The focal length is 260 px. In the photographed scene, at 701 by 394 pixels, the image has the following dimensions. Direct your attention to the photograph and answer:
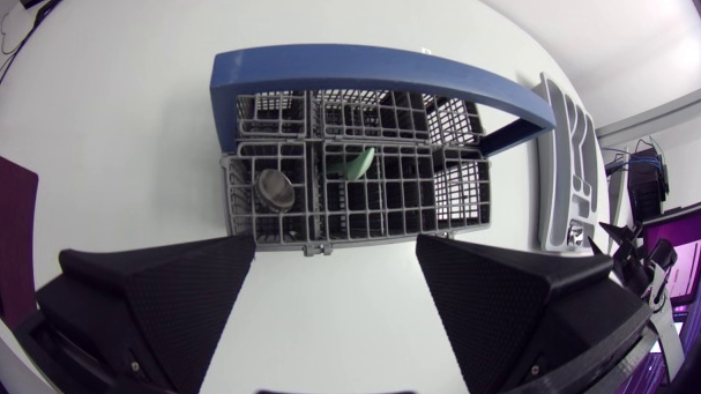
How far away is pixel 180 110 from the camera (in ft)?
0.84

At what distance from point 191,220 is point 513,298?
294 millimetres

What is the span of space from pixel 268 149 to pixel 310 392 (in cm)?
30.2

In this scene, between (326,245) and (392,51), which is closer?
(392,51)

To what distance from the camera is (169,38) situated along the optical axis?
0.827ft

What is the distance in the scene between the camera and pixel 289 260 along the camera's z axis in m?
0.28

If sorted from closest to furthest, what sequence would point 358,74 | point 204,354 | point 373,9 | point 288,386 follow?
point 204,354, point 358,74, point 288,386, point 373,9

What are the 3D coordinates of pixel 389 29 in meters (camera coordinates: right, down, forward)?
(0.067, -0.264, 0.352)

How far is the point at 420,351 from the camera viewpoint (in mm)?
314

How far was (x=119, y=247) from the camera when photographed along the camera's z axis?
218 millimetres

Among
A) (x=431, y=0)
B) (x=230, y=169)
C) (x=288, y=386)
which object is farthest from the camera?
(x=431, y=0)

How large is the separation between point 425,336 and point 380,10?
505 millimetres

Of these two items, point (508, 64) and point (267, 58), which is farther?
point (508, 64)

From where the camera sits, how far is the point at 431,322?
32.2 centimetres

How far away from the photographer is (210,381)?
233 millimetres

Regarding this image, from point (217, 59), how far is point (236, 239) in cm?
7.0

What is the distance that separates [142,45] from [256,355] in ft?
1.46

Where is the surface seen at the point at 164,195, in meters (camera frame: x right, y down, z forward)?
(-0.210, 0.003, 0.243)

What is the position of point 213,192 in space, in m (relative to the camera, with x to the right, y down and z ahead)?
(-0.151, -0.003, 0.261)

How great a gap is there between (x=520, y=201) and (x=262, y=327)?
1.444 feet

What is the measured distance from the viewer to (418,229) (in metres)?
0.20

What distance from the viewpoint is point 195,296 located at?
0.06 meters

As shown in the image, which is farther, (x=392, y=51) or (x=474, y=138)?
(x=474, y=138)
